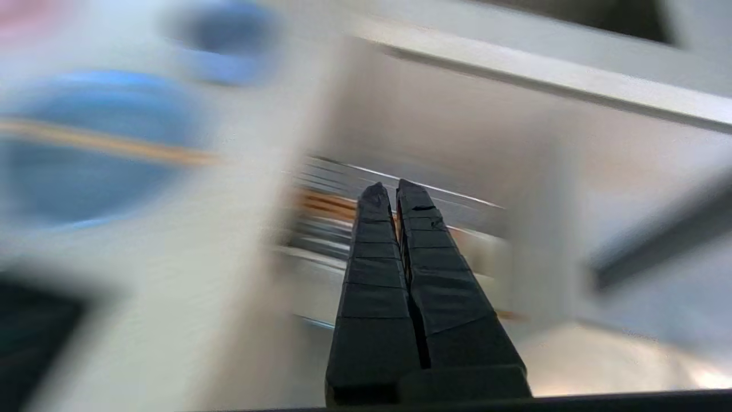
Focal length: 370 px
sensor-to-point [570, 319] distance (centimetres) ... 42.7
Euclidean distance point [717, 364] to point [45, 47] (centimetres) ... 169.1
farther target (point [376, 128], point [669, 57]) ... point [376, 128]
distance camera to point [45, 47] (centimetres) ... 48.3
